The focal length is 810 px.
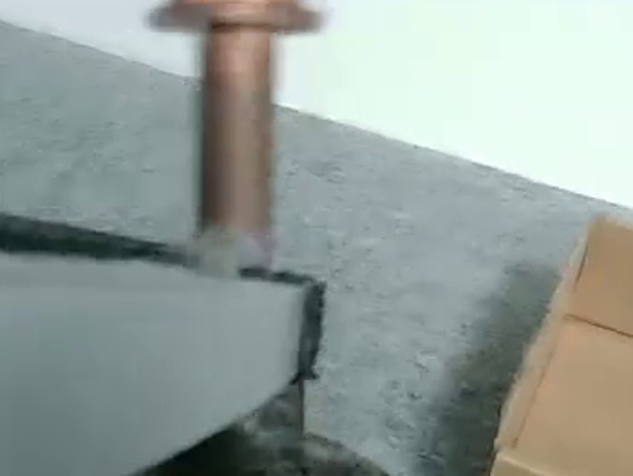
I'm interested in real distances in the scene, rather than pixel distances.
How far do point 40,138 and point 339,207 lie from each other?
175 millimetres

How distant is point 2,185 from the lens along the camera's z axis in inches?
16.28

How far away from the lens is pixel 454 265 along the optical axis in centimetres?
39.4

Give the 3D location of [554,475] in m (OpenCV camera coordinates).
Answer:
(0.066, 0.066, 0.225)

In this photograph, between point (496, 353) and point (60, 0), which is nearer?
point (496, 353)

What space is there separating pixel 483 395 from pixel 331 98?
25.1 cm

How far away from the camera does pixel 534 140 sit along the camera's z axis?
0.467 metres

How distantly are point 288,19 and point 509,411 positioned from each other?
0.169 m

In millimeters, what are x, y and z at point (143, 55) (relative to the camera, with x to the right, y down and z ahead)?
(-119, -125, 568)

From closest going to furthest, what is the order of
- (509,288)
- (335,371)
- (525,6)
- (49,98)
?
1. (335,371)
2. (509,288)
3. (525,6)
4. (49,98)

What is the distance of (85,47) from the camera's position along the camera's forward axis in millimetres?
579

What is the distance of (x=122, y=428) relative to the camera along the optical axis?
6.5 centimetres

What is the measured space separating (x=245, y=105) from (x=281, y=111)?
0.424 m

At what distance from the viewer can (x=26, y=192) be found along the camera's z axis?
1.347ft

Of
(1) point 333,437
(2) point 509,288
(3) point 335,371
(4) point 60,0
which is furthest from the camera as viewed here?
(4) point 60,0

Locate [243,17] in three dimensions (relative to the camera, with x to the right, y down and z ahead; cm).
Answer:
(-0.9, -2.6, 10.0)

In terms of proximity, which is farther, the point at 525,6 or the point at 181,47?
the point at 181,47

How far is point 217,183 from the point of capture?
4.06 inches

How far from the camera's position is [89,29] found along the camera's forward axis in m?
0.580

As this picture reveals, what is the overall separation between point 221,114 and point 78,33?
52.5 cm

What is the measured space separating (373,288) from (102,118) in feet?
0.710

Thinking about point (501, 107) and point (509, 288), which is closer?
point (509, 288)

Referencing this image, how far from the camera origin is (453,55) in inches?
18.36
